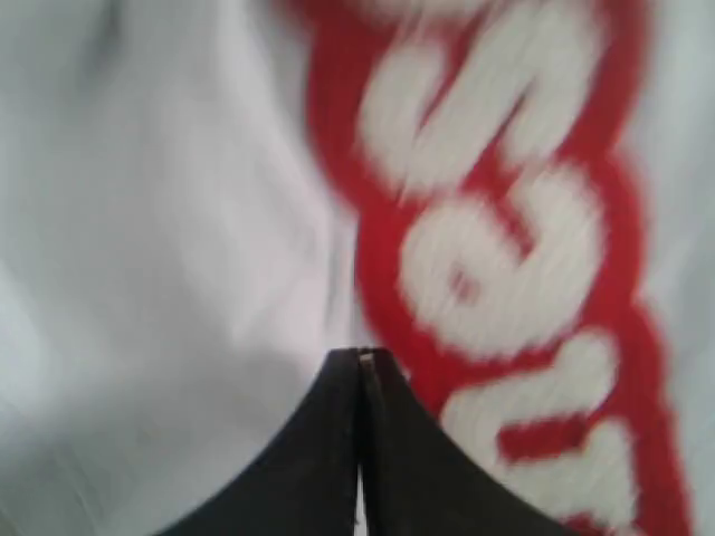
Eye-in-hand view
Query: Is the lettering at (492, 247) less than 300 millimetres out from the lens?
Result: Yep
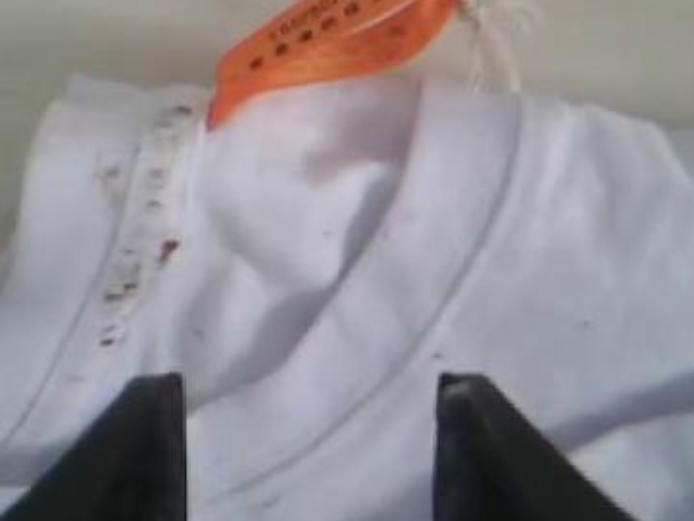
Query: Is the orange tag at (335, 22) less than 100 millimetres out from the lens?
Result: Nope
